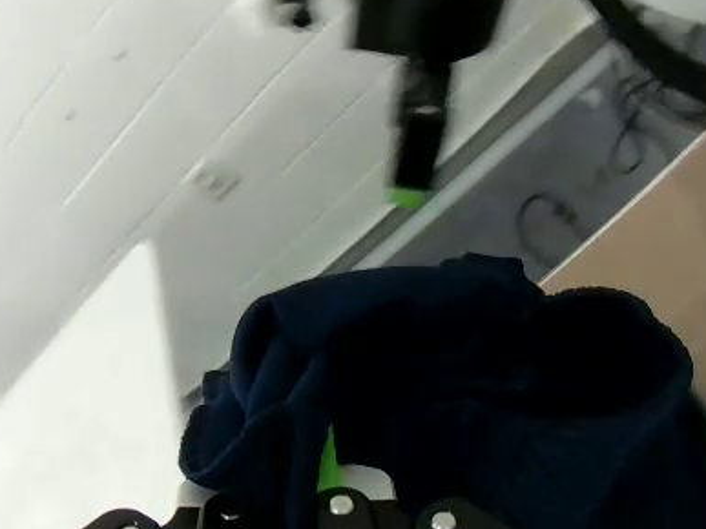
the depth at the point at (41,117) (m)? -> 1.284m
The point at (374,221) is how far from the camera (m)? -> 1.875m
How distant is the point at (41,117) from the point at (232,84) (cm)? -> 42.8cm
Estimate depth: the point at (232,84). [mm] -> 1407mm
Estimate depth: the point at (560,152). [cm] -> 165.0cm
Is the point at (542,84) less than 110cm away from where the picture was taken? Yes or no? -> No
